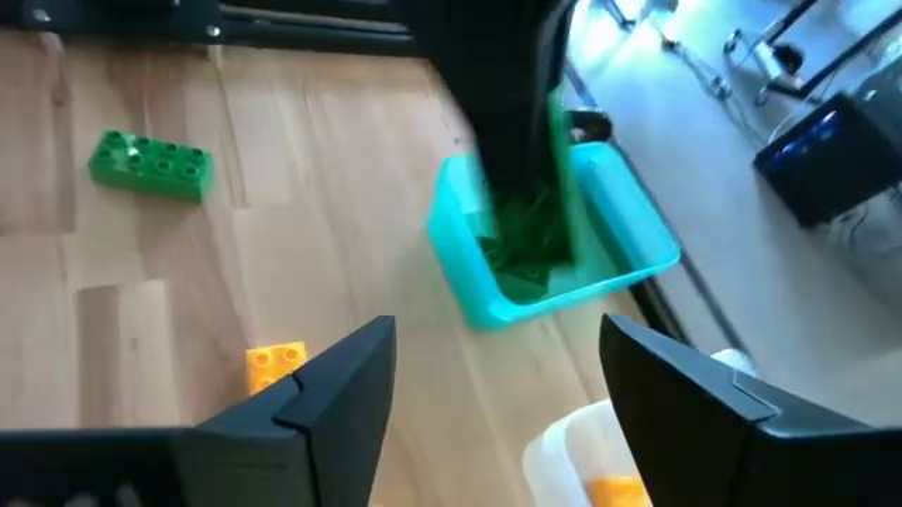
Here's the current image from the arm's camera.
To put a marker next to the small yellow block near (618, 487) on the side farthest from the green block near (143, 164), should it go on the left or right of the small yellow block near (618, 487) in the photo?
=> right
Printed on a clear overhead transparency and flipped over, which side of the orange block near (276, 359) would the small yellow block near (618, 487) show up on, left or right?
=> left
Should a centred tool travel away from or towards the left side of the frame to grab the green block near (143, 164)?
=> towards
